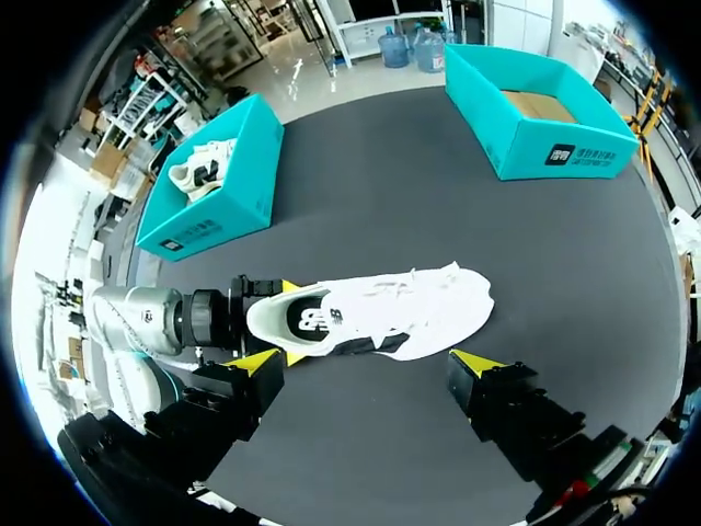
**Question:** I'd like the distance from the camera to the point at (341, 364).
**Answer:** 310 millimeters

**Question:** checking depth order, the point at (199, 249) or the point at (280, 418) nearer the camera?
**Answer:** the point at (280, 418)

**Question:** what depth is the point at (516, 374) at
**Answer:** 67 millimeters

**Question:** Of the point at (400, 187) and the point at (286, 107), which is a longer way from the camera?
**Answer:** the point at (286, 107)

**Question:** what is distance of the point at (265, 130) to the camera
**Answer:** 396 millimeters

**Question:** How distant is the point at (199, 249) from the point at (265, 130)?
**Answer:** 308 millimeters

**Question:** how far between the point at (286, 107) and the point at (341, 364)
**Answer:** 2466 millimeters

